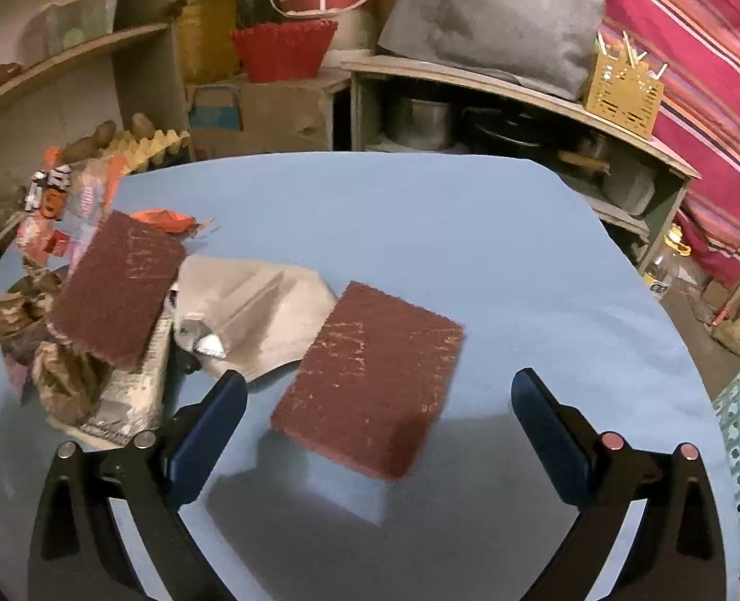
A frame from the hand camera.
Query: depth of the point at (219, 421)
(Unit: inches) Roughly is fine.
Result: 3in
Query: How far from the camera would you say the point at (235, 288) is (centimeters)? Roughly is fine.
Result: 15cm
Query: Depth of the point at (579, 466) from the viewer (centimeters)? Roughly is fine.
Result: 6cm
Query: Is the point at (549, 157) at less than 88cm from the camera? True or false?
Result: True
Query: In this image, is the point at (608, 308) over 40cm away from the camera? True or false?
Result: False
